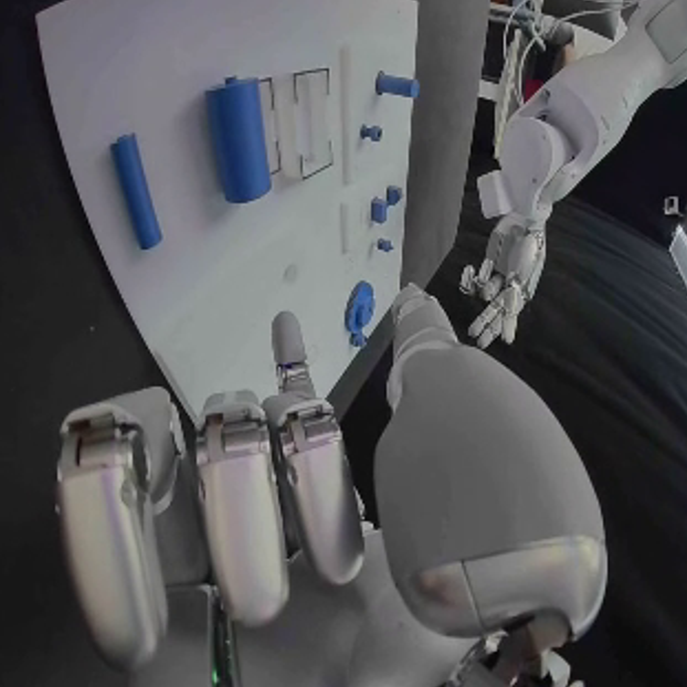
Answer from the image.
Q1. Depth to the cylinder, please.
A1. About 5.6 inches.

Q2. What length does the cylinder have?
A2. About 2.5 inches.

